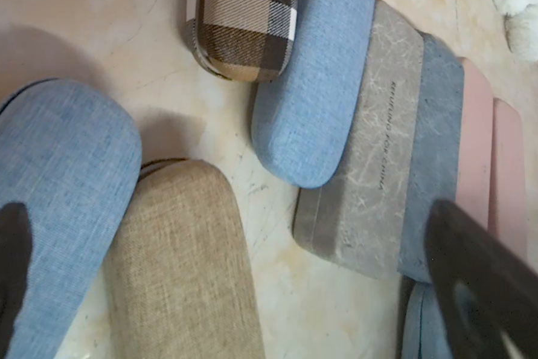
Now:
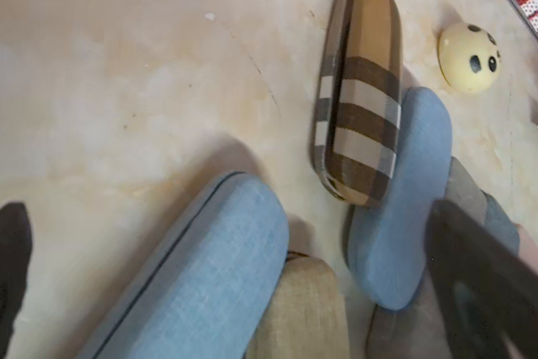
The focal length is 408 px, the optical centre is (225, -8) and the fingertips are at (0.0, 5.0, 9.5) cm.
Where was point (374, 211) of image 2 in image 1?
[277, 83]
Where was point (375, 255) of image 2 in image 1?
[281, 134]
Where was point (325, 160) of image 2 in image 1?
[197, 36]
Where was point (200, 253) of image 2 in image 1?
out of view
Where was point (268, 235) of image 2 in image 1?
[92, 155]
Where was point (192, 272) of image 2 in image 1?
out of view
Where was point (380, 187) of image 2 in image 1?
[277, 54]
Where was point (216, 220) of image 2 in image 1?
out of view
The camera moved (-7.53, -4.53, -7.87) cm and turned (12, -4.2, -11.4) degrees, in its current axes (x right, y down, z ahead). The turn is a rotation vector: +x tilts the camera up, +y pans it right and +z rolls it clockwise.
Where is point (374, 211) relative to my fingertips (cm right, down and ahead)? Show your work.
Same point in image 1: (277, 83)
Lens distortion: small
With the camera's turn undone = (277, 83) rotated by (-12, 4.2, 11.4) degrees = (283, 192)
Disparity in x = 283 - 374 = -91 px
Pixels from centre = 283 - 225 = 58 px
Depth = (focal length * move right - pixels from centre * move ahead) / disparity = (408 * (-7.53) - 58 * (-7.87)) / (-91) = (-3072.24 - (-456.46)) / (-91) = -2615.78 / (-91) = 28.7 cm
Right of the camera: about 10.5 cm
Down from the camera: about 14.5 cm
Offset = (right, down, depth) - fingertips = (10.5, 14.5, 28.7) - (0.0, 5.0, 9.5) = (10.5, 9.5, 19.2) cm
Between the fingers? no
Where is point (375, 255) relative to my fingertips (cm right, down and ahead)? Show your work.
Same point in image 1: (281, 134)
Lens distortion: small
With the camera's turn undone = (281, 134) rotated by (-12, 4.2, 11.4) degrees = (277, 254)
Disparity in x = 277 - 375 = -98 px
Pixels from centre = 277 - 225 = 52 px
Depth = (focal length * move right - pixels from centre * move ahead) / disparity = (408 * (-7.53) - 52 * (-7.87)) / (-98) = (-3072.24 - (-409.24)) / (-98) = -2663 / (-98) = 27.2 cm
Right of the camera: about 10.0 cm
Down from the camera: about 16.5 cm
Offset = (right, down, depth) - fingertips = (10.0, 16.5, 27.2) - (0.0, 5.0, 9.5) = (10.0, 11.5, 17.7) cm
Between the fingers? no
